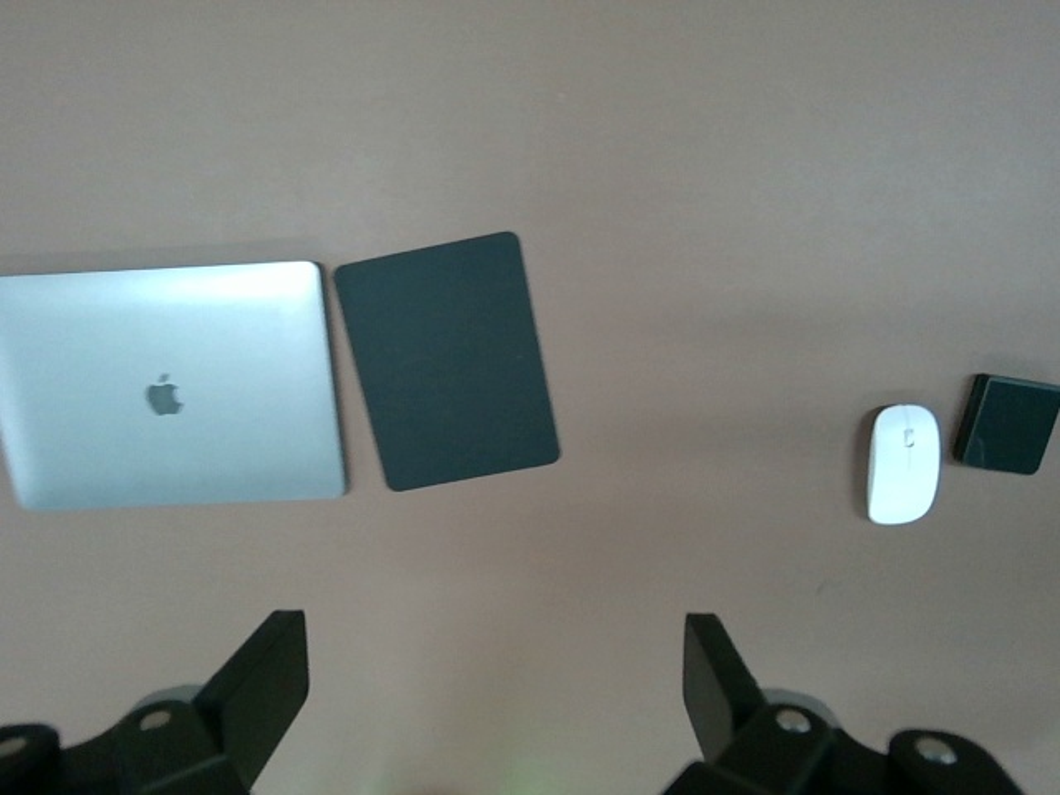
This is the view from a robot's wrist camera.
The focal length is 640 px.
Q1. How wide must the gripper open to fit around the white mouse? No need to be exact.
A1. about 0.06 meters

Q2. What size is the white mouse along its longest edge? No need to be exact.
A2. about 0.11 meters

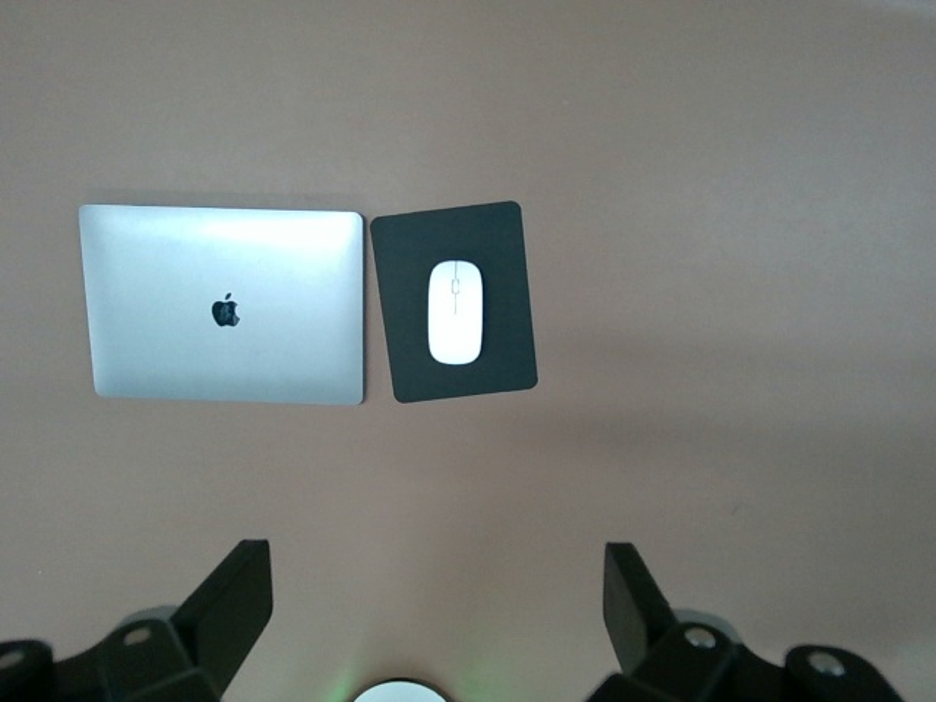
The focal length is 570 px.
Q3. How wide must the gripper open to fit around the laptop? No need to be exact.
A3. about 0.21 meters

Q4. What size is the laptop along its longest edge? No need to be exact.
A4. about 0.31 meters

